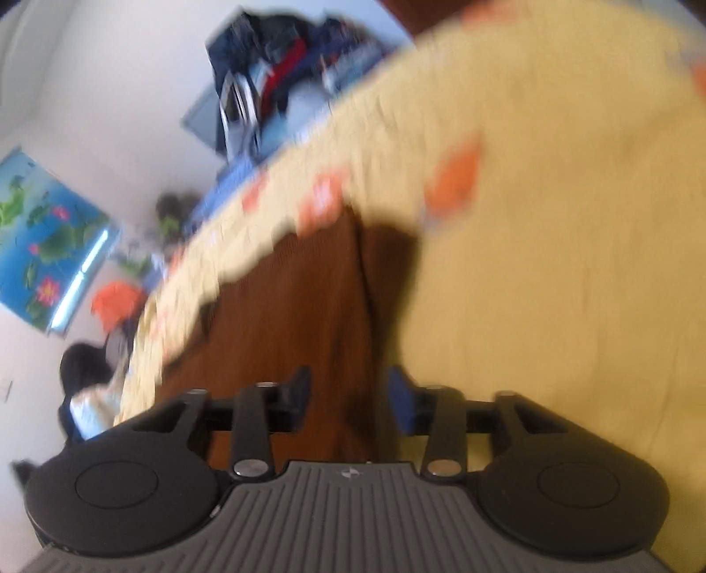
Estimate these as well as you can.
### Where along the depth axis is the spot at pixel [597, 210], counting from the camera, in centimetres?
13.8 cm

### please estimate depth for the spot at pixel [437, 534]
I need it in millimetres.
40 mm

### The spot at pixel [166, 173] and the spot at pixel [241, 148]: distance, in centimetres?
127.2 cm

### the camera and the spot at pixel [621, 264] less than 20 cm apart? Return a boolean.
true

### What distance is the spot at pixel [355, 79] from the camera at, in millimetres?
1675 mm

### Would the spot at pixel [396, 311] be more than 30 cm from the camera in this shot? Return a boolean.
false

